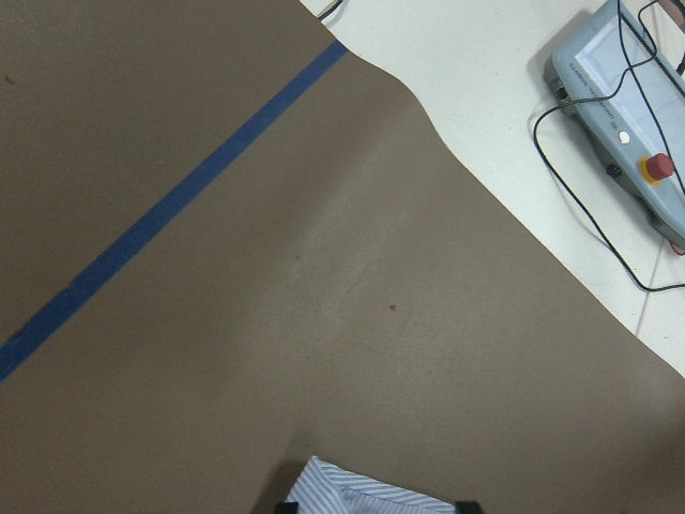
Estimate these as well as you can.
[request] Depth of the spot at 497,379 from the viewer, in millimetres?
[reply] 293 millimetres
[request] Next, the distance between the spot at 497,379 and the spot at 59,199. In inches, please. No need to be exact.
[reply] 10 inches
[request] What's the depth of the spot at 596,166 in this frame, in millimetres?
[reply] 587 millimetres
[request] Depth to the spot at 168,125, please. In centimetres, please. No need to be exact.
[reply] 25 centimetres
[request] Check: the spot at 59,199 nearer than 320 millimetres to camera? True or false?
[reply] true
